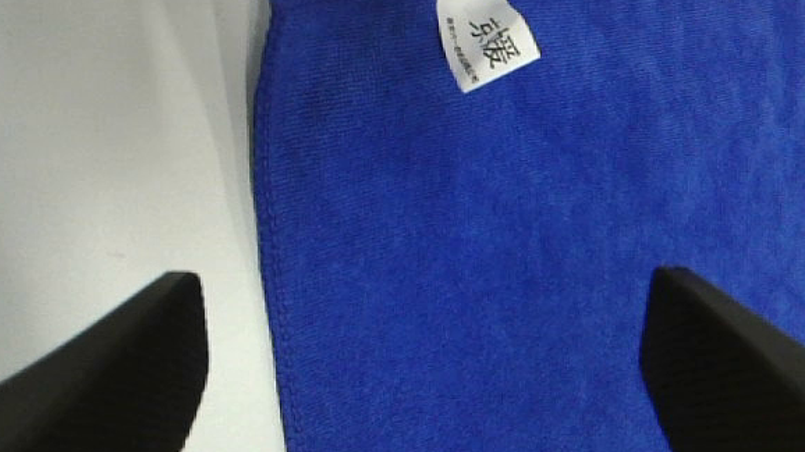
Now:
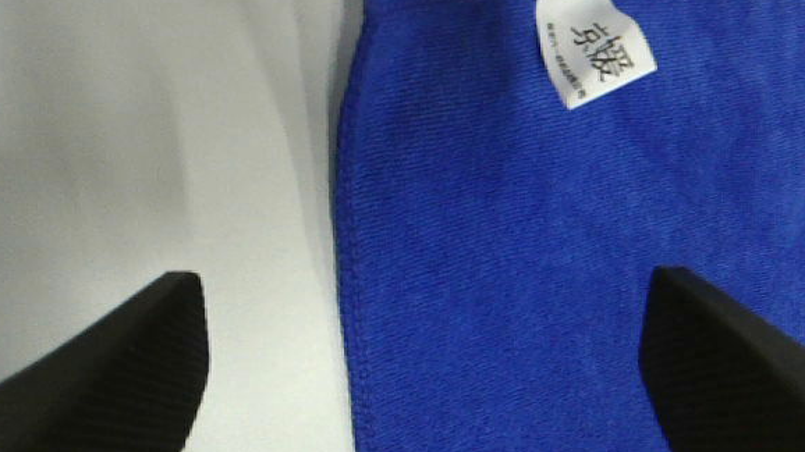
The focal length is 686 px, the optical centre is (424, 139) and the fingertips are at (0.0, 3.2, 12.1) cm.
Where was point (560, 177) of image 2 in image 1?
[465, 157]
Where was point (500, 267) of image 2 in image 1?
[412, 239]
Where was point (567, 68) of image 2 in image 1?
[464, 57]
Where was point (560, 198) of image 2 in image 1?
[466, 175]
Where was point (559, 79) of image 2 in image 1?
[456, 67]
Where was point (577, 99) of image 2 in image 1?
[471, 84]
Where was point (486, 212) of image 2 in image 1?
[397, 188]
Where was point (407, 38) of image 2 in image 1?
[317, 30]
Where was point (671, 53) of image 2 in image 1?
[565, 45]
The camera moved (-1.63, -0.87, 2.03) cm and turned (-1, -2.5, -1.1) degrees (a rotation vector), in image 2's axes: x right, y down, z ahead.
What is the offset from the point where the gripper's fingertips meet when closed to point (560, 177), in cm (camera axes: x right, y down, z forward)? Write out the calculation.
In image 1: (465, 157)
Lens distortion: small
Corrected for the turn = (465, 157) rotated by (1, 2.5, 1.1) degrees = (495, 146)
Shift in x = 495 − 560 = -65 px
Pixels from centre = 495 − 424 = 71 px
Depth = (focal length × move right − pixels from centre × move ahead) / shift = (686 × (-1.63) − 71 × 2.03) / (-65) = (-1118.18 − 144.13) / (-65) = -1262.31 / (-65) = 19.4 cm
Right of the camera = (x − centre x) × depth / focal length = (560 − 424) × 19.4 / 686 = 3.8 cm
Down from the camera = (y − centre y) × depth / focal length = (177 − 139) × 19.4 / 686 = 1.1 cm
From the fingertips = (right, down, depth) − fingertips = (3.8, 1.1, 19.4) − (0.0, 3.2, 12.1) = (3.8, -2.1, 7.3) cm
Would closing now pinch that exact spot? no
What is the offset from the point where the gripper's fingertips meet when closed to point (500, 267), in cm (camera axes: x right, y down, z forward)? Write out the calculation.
In image 1: (412, 239)
Lens distortion: small
Corrected for the turn = (412, 239) rotated by (1, 2.5, 1.1) degrees = (440, 227)
Shift in x = 440 − 500 = -60 px
Pixels from centre = 440 − 424 = 16 px
Depth = (focal length × move right − pixels from centre × move ahead) / shift = (686 × (-1.63) − 16 × 2.03) / (-60) = (-1118.18 − 32.48) / (-60) = -1150.66 / (-60) = 19.2 cm
Right of the camera = (x − centre x) × depth / focal length = (500 − 424) × 19.2 / 686 = 2.1 cm
Down from the camera = (y − centre y) × depth / focal length = (267 − 139) × 19.2 / 686 = 3.6 cm
From the fingertips = (right, down, depth) − fingertips = (2.1, 3.6, 19.2) − (0.0, 3.2, 12.1) = (2.1, 0.4, 7.1) cm
Would closing now pinch that exact spot? no
